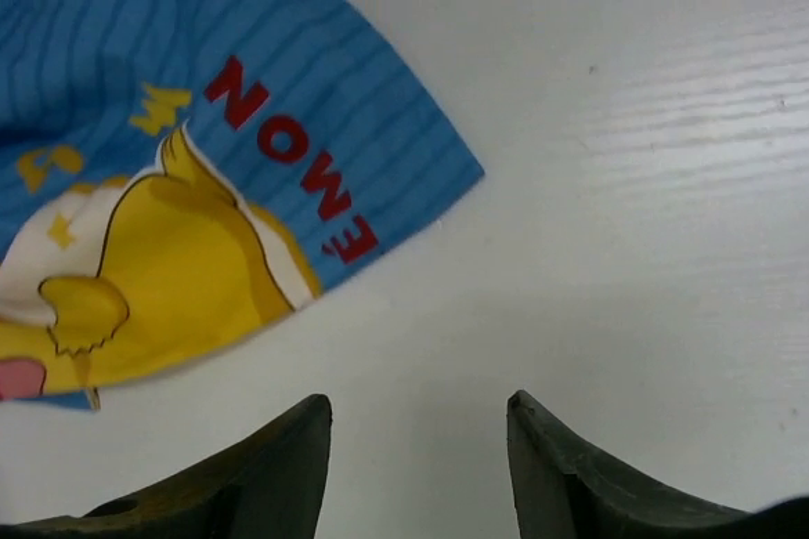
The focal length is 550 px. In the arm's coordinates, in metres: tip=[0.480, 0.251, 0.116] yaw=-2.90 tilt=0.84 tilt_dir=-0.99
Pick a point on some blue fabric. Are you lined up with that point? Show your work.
Blue fabric: pixel (72, 62)
Spot straight below the gripper: (489, 368)
Error right in the image ≈ -0.188 m
Error up in the image ≈ 0.137 m
Image right, in the arm's axes = (cos(yaw), sin(yaw)) = (cos(-2.90), sin(-2.90)) = (-0.971, -0.239)
Image up, in the arm's axes = (-sin(yaw), cos(yaw)) = (0.239, -0.971)
Move = error right · image right + error up · image up = -0.188 · (-0.971, -0.239) + 0.137 · (0.239, -0.971) = (0.215, -0.088) m
Goal = tip + move = (0.480, 0.251) + (0.215, -0.088) = (0.695, 0.163) m
Length of the move = √(0.215² + (-0.088)²) = 0.232 m
Lined up (within 0.02 m)? 0.232 ≥ 0.02, so no
